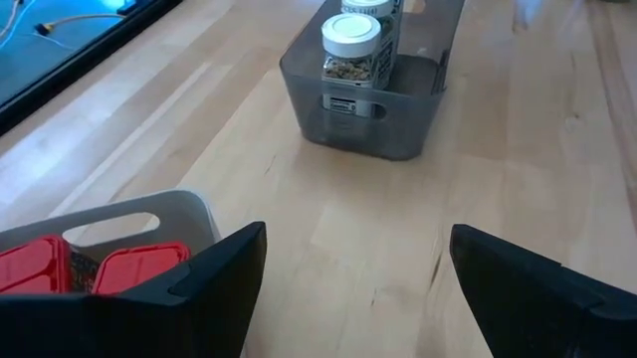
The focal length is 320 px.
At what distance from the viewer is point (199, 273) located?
6.8 centimetres

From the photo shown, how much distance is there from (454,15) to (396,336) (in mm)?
319

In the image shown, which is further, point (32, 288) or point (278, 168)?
point (278, 168)

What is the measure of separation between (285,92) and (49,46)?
279.8 cm

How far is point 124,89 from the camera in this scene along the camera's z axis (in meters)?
0.404

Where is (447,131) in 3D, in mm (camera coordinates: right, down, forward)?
(127, -51, 324)

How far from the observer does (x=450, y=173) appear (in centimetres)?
29.1

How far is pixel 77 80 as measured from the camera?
424mm

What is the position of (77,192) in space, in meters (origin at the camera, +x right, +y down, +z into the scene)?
(-0.235, 0.009, 0.306)

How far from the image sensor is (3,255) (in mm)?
169

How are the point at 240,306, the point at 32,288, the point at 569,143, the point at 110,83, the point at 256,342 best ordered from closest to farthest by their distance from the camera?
1. the point at 240,306
2. the point at 32,288
3. the point at 256,342
4. the point at 569,143
5. the point at 110,83

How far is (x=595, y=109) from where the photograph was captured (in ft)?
1.082

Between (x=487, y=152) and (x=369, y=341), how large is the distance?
205 millimetres

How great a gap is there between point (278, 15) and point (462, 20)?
273 millimetres

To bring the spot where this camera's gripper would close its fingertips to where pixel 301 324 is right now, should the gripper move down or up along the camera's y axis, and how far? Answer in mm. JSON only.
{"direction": "down", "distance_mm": 79}

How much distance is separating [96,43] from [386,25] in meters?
0.413

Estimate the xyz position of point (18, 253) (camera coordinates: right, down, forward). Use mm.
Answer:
(-161, 37, 169)

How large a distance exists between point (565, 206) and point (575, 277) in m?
0.247

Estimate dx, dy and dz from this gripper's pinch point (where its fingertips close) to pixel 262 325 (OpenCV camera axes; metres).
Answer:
(-0.051, 0.081, 0.114)

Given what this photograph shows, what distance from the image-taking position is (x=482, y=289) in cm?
8.7

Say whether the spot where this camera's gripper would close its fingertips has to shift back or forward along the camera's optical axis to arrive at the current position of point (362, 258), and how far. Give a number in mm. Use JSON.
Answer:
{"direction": "forward", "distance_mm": 139}

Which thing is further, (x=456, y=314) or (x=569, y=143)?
(x=569, y=143)

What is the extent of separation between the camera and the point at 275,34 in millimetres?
463

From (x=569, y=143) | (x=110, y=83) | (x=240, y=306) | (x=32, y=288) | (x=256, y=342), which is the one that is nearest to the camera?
(x=240, y=306)

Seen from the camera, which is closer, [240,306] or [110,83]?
[240,306]

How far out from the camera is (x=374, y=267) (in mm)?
243

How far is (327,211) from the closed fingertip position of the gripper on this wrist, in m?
0.167
